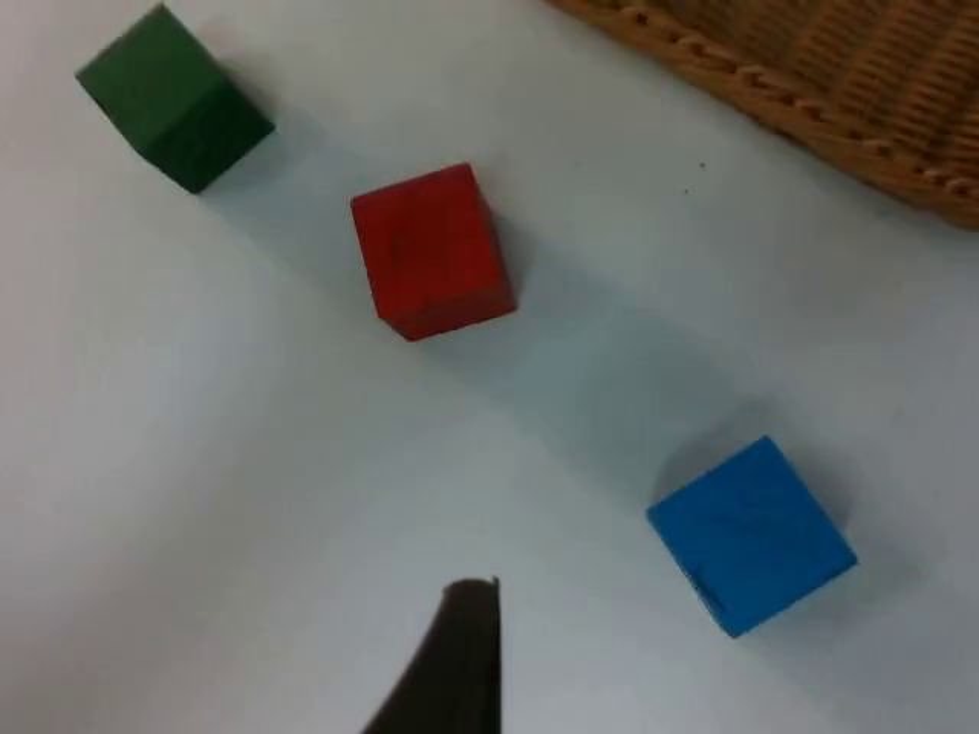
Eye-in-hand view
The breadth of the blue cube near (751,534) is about 4.9 cm.
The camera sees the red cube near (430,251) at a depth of 34.3 cm.
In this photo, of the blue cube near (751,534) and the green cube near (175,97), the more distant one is the green cube.
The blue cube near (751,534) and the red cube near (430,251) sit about 15.1 cm from each other.
